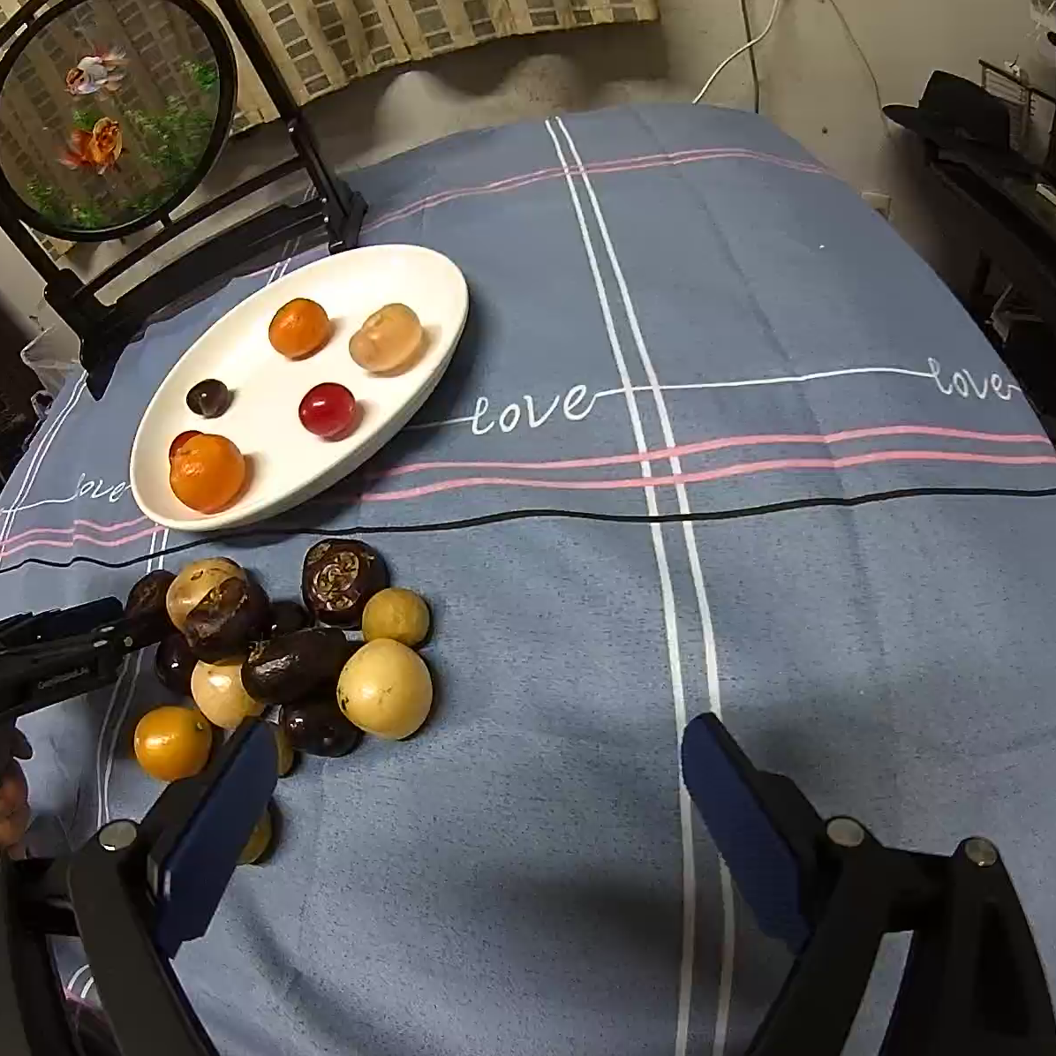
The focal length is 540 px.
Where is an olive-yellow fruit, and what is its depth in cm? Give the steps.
Pixel: (394, 612)
Opposite edges: (363, 612), (429, 619)
Apparent size = √((429 − 363)² + (619 − 612)²) = 66 px
Physical size ≈ 2.8 cm
Depth = focal length × physical size / apparent size = 540 × 2.8 / 66 = 22.9 cm
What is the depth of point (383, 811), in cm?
19.6
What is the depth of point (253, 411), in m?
0.341
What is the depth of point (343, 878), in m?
0.187
